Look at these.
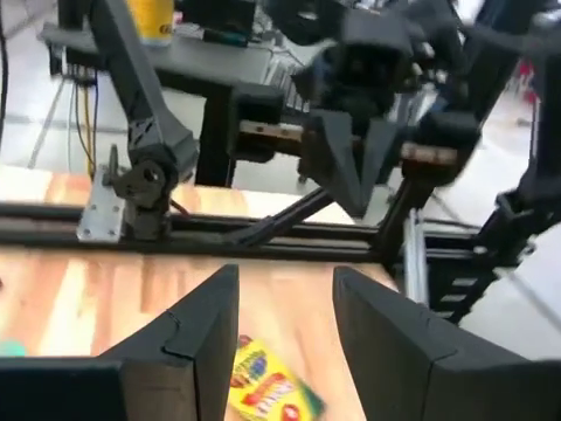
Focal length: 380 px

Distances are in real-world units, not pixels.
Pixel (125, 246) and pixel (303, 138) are two hundred ninety-eight millimetres apart.
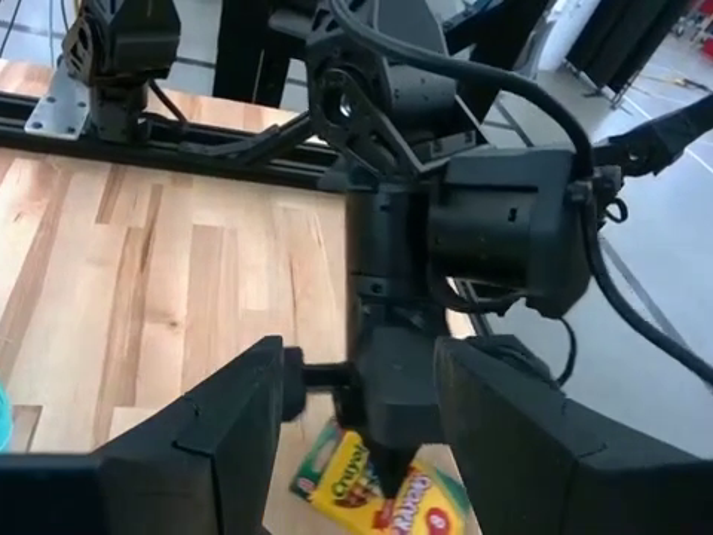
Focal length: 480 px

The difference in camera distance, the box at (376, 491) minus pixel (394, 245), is sixty millimetres.
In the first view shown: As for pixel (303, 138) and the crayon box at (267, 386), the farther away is the crayon box at (267, 386).
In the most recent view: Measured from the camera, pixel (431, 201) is two hundred fifty-seven millimetres away.
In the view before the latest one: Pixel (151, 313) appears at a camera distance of four hundred fourteen millimetres.
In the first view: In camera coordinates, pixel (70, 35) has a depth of seven hundred thirty-two millimetres.
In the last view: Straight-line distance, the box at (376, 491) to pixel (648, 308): two thousand two hundred seventeen millimetres.
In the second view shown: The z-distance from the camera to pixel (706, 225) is two thousand nine hundred fifty-one millimetres.
